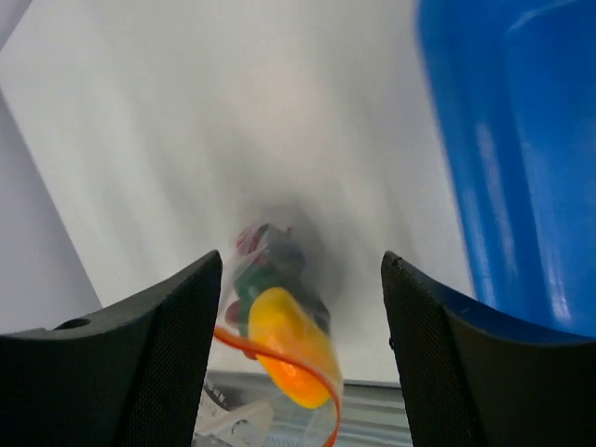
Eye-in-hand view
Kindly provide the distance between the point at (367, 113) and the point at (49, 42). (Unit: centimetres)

~61 cm

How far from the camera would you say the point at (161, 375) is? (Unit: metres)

~0.09 m

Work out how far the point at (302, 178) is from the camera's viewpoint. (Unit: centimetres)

~45 cm

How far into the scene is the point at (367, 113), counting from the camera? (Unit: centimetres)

~39 cm

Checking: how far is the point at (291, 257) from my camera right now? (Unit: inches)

~19 in

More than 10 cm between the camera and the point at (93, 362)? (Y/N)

N

